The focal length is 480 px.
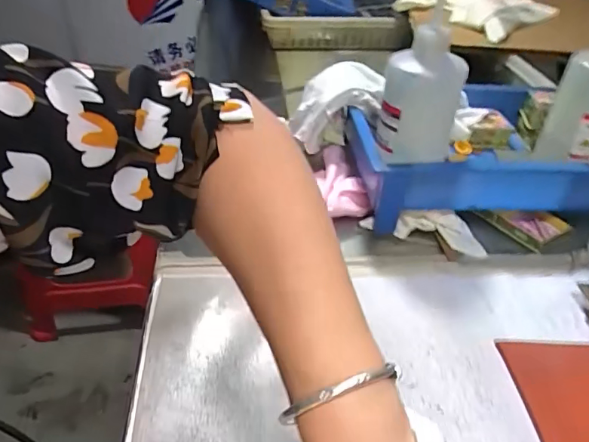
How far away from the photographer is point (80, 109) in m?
0.20

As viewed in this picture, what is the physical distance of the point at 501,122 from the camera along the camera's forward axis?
63.2cm

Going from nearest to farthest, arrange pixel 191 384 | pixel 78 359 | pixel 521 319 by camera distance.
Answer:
pixel 191 384 < pixel 521 319 < pixel 78 359

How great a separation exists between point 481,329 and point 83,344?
1.19 meters

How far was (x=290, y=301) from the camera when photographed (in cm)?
22.0

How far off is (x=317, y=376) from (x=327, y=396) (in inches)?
0.43

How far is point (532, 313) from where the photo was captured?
0.46 meters

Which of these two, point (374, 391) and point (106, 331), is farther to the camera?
point (106, 331)

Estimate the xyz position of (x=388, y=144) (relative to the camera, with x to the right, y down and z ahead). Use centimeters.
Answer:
(9.2, -7.6, 49.4)

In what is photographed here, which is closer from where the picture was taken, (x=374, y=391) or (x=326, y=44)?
(x=374, y=391)

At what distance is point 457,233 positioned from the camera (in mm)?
544

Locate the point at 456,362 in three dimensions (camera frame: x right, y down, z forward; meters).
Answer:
(0.131, 0.116, 0.399)

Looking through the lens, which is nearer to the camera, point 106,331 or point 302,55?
point 302,55

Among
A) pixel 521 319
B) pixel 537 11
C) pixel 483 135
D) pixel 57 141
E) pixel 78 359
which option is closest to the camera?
pixel 57 141

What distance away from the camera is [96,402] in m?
1.18

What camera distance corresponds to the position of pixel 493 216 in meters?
0.56

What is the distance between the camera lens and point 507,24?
0.91 m

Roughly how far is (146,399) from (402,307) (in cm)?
23.5

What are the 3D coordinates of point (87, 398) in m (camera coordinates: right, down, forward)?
(-0.535, 0.457, 1.185)

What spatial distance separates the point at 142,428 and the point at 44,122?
0.23m

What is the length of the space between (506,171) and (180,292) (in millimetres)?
336

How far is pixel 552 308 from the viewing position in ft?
1.51

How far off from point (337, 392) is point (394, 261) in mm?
301
